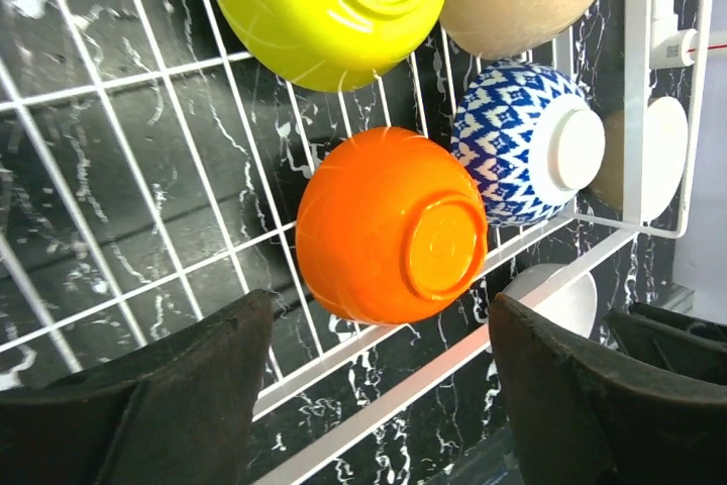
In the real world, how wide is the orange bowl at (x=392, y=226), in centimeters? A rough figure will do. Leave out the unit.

10

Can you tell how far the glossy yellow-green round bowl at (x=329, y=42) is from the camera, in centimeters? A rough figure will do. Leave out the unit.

18

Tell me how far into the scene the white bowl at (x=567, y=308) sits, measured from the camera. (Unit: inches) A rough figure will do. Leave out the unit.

17

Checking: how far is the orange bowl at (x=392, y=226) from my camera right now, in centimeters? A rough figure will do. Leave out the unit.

21

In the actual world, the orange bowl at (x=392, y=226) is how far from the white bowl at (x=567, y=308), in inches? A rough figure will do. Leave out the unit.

12

